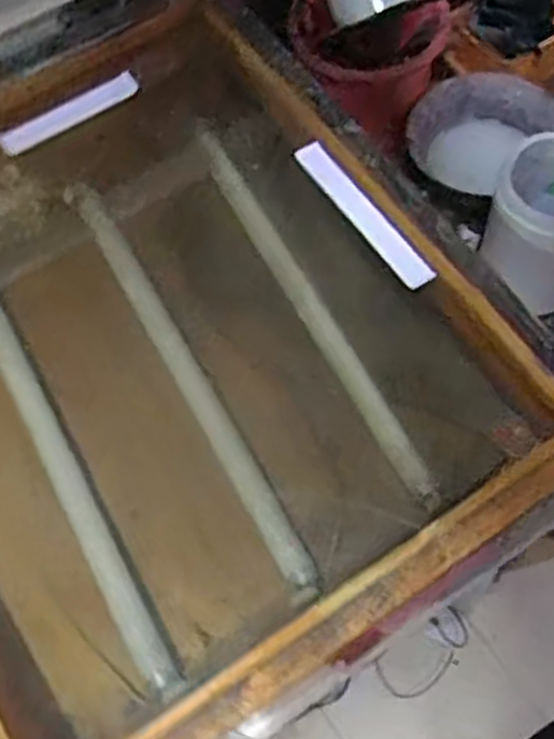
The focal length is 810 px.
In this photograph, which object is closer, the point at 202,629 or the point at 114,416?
the point at 202,629

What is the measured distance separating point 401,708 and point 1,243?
980mm

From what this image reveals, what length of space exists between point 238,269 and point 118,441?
8.61 inches

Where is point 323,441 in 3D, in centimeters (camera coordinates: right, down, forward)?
(4.0, 6.2, 68.7)

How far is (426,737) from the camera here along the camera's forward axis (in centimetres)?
131.0

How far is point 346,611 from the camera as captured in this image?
1.711ft

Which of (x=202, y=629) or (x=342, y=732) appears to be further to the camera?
(x=342, y=732)

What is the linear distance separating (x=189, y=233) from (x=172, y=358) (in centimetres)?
16.2

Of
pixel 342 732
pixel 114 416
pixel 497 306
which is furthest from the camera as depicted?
pixel 342 732

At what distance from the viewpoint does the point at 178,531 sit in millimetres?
697

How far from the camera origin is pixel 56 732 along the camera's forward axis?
1.998ft

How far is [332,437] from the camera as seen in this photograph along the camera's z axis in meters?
0.686

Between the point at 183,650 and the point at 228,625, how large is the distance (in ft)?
0.138

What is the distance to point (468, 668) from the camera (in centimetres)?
133.2

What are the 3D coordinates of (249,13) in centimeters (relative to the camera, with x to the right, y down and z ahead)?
(-2.3, -32.0, 78.5)

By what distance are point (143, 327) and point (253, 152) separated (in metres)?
0.231

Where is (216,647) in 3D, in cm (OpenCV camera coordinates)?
(-4.9, 22.5, 64.5)

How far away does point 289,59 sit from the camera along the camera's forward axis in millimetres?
782

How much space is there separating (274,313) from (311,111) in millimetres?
202

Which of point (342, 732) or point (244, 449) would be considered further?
point (342, 732)

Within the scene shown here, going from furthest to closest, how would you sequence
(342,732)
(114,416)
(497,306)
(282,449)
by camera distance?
(342,732)
(114,416)
(282,449)
(497,306)

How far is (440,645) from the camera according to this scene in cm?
133.0

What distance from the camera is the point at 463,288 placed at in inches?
24.76
